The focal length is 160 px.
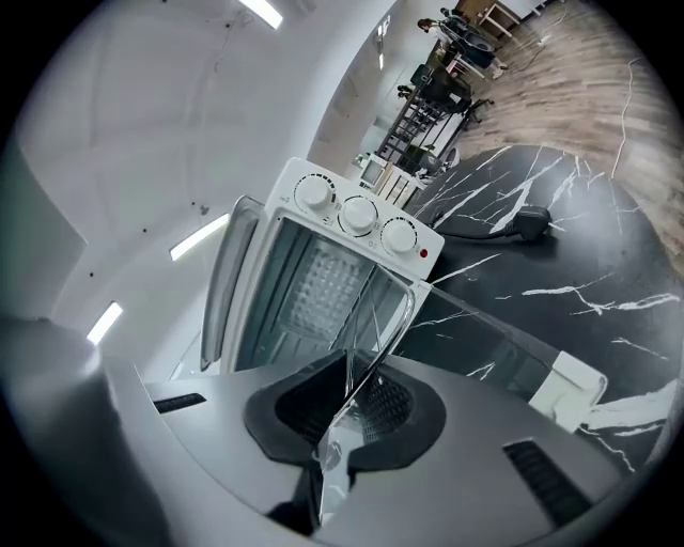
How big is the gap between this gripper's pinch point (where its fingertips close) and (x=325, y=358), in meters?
0.018

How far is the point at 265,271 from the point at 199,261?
3524 millimetres

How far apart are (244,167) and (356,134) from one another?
107.78 inches

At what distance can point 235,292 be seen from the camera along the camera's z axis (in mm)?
203

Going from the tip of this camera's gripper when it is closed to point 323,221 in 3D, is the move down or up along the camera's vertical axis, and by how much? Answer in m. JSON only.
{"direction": "up", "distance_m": 0.117}

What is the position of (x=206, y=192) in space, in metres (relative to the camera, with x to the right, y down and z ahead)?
(-2.635, -1.490, 2.248)

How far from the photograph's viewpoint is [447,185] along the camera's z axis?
0.315m

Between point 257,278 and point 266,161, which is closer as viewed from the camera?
point 257,278

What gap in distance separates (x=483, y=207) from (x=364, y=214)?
182 millimetres

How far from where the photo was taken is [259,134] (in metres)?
2.238

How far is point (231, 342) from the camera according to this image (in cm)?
21.7

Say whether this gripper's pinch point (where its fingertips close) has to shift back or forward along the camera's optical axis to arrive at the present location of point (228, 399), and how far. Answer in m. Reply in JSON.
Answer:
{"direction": "back", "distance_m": 0.061}

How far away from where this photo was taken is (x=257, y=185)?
2.948m

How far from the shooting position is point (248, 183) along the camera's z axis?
2863mm

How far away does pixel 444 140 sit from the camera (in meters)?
2.107

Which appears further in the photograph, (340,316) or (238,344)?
(340,316)

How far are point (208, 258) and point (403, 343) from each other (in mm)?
3832

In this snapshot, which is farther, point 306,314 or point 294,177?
point 306,314

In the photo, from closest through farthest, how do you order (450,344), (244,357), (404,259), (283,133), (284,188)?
(450,344) < (284,188) < (404,259) < (244,357) < (283,133)

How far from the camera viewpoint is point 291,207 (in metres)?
0.189

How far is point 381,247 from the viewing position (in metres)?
0.208

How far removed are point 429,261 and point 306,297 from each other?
35.7 cm

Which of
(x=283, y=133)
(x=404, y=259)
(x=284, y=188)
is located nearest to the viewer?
(x=284, y=188)

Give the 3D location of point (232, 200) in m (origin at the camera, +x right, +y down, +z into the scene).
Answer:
(-2.497, -1.562, 2.866)

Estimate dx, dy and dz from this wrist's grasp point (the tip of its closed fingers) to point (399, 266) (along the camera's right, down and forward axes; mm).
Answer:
(77, -62, 111)

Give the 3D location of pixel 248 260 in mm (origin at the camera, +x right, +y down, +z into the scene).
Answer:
(-135, -17, 197)

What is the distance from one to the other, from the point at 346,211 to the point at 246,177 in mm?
3872
